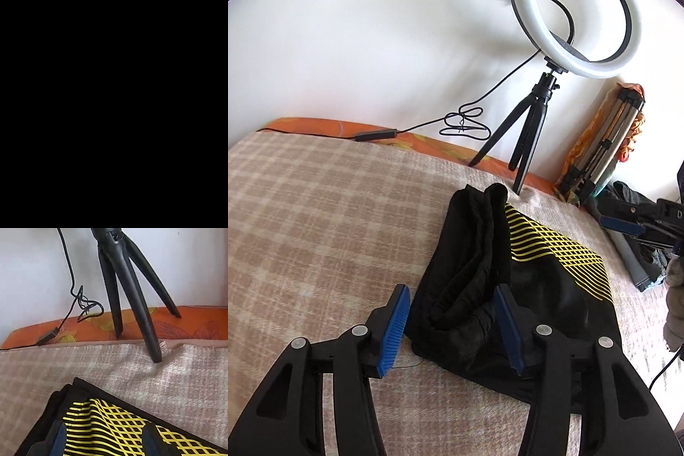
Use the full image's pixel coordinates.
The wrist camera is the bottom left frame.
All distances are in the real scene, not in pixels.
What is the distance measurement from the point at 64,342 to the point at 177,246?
0.888 feet

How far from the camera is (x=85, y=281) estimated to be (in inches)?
14.00

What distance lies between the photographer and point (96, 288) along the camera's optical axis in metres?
0.361

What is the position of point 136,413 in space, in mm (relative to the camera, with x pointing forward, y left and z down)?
(203, -25, 76)

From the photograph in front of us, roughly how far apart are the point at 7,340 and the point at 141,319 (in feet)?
1.586

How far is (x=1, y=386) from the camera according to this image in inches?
14.84

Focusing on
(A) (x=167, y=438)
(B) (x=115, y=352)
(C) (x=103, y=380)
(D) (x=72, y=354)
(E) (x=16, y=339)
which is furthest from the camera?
(E) (x=16, y=339)

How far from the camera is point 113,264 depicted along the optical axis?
0.211m

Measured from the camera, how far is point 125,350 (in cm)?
28.8

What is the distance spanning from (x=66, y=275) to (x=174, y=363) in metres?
0.254

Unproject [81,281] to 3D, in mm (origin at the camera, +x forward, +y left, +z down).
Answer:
(358, 58, -115)

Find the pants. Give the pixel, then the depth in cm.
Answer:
[131, 433], 18.5 cm

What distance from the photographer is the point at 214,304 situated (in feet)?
0.960

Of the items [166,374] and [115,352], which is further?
[115,352]

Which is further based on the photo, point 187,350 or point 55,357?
point 55,357

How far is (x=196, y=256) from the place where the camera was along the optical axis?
24.7 cm

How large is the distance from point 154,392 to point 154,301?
6.92 inches

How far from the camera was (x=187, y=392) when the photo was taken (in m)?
0.210
